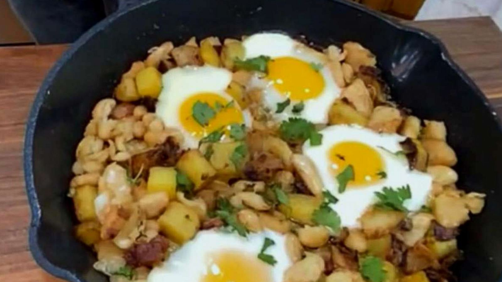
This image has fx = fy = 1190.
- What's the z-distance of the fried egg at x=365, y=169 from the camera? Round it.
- I'd estimate 75 centimetres.
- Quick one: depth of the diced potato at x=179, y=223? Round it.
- The diced potato at x=179, y=223 sits about 69 centimetres away.
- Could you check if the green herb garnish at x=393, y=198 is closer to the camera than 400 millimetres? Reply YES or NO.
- NO
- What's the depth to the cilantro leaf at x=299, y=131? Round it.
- 76 centimetres or so.
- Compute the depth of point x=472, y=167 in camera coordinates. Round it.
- Estimated at 77 centimetres.
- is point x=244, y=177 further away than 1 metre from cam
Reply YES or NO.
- NO
